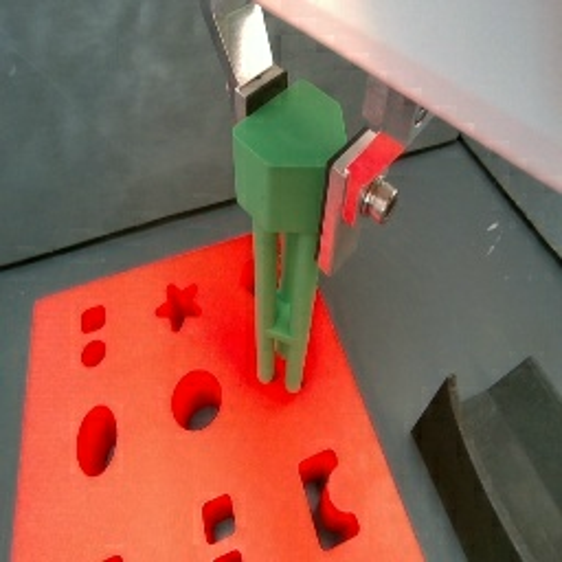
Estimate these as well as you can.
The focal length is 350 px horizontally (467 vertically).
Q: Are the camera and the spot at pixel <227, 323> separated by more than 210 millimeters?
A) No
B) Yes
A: B
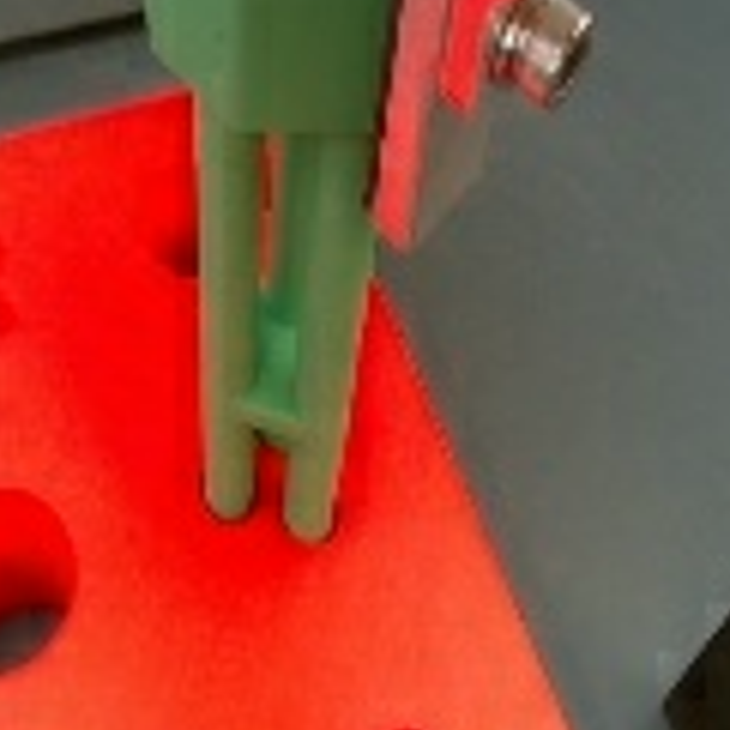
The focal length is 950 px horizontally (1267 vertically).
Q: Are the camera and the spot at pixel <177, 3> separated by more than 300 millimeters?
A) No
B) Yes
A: A
